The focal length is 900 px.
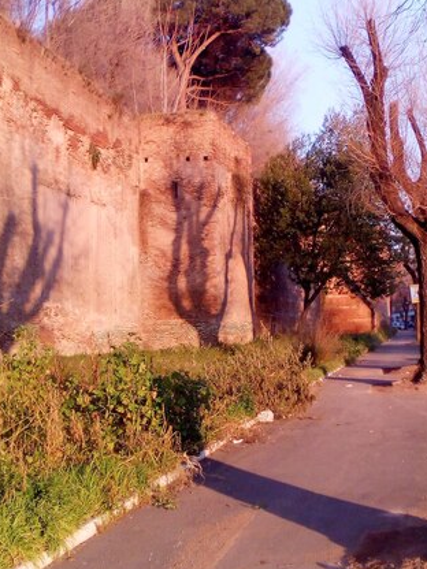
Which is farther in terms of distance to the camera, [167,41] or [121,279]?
[167,41]

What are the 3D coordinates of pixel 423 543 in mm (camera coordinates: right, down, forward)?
(1477, 1821, 6410)

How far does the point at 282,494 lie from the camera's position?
867 cm

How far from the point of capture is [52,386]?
898 cm

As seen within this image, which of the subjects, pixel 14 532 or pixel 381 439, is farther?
pixel 381 439

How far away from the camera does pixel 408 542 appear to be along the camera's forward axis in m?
6.55

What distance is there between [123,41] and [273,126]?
9.44 meters

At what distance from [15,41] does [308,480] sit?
504 inches

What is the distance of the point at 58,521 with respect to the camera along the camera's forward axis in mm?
6855

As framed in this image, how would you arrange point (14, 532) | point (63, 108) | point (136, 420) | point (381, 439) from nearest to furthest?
point (14, 532)
point (136, 420)
point (381, 439)
point (63, 108)

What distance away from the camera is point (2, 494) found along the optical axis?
6945 mm

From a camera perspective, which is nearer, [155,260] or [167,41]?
[155,260]

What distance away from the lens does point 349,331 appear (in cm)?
4665

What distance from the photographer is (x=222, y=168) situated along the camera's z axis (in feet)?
87.8

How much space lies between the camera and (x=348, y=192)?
28.3 metres

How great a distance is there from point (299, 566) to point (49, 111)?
1589cm

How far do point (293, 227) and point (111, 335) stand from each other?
1045 cm

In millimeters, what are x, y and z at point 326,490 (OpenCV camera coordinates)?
(1084, 1974, 8747)

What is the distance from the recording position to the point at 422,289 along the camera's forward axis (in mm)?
20264

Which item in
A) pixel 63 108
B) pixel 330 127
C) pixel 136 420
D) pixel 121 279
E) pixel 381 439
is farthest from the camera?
pixel 330 127

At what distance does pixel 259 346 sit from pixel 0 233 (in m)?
5.77

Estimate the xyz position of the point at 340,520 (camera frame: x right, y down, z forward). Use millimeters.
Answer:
(1044, 1943, 7523)

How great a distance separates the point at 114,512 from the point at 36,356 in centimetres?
207
